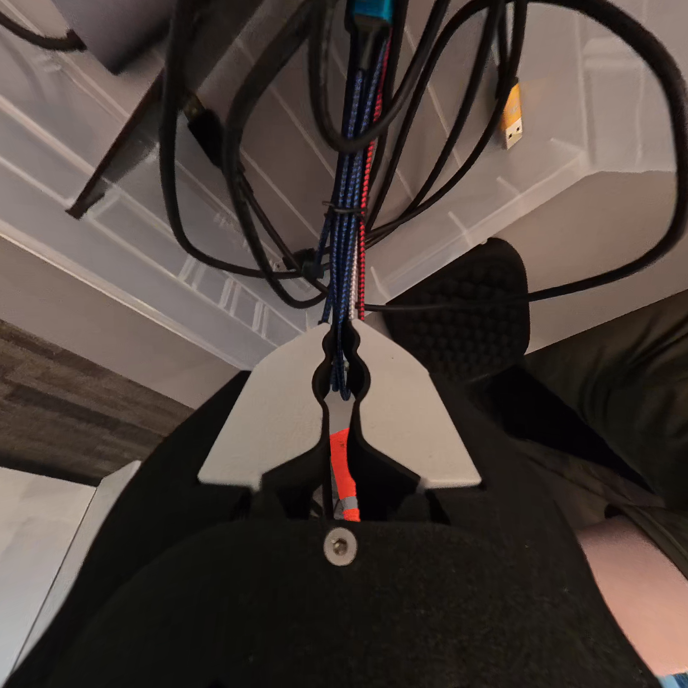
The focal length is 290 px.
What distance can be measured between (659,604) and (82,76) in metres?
0.605

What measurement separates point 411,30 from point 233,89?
95mm

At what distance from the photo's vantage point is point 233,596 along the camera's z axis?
1.71 inches

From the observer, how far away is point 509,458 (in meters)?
0.069

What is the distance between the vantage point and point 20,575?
5.054 ft

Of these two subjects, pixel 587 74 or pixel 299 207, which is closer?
pixel 587 74

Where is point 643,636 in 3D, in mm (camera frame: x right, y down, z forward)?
(298, 291, 287)

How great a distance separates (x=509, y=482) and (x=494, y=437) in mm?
13

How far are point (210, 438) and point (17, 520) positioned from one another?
8.351 feet

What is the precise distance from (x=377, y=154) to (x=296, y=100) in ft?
0.179

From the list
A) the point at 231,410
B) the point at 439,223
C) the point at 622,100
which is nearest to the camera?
the point at 231,410

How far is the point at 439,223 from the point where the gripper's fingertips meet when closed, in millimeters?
106

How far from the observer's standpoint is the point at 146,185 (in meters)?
0.152

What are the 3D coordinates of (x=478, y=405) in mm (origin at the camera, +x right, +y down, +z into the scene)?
(324, 149, 696)

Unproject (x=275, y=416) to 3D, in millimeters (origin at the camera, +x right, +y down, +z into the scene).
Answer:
(-19, 20, 79)

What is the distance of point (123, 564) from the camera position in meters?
0.050

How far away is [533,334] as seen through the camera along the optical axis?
32.5cm

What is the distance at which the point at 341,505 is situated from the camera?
66.01 inches

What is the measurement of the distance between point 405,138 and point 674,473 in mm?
523

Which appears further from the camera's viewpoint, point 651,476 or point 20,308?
point 651,476

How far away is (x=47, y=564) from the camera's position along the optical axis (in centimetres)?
163.4

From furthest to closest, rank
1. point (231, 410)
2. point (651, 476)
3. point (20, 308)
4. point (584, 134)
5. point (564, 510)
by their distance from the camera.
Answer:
1. point (564, 510)
2. point (651, 476)
3. point (20, 308)
4. point (584, 134)
5. point (231, 410)

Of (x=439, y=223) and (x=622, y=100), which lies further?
(x=439, y=223)

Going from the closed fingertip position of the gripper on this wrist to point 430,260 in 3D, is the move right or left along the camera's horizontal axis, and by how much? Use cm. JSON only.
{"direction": "right", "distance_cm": 5.7}

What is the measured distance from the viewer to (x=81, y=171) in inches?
4.94

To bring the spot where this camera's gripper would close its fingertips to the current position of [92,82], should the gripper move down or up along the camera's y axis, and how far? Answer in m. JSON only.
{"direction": "up", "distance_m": 0.122}

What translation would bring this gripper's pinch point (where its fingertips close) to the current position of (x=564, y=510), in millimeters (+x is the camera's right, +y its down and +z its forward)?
(413, 318, 394)
